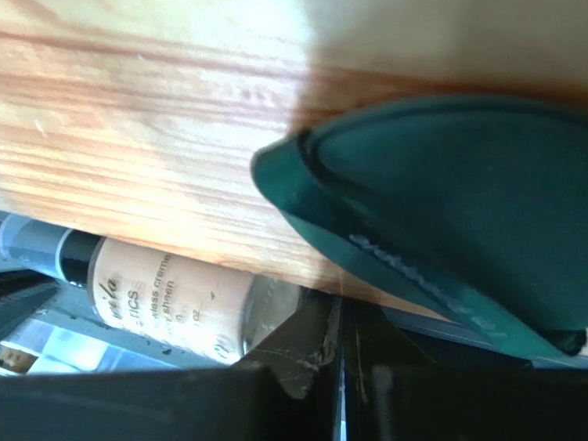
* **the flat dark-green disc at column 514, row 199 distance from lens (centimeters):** 5
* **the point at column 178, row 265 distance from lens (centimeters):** 13
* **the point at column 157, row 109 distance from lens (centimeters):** 7
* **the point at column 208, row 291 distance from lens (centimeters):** 13
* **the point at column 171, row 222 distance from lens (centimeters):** 11
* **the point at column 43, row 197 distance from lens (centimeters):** 13
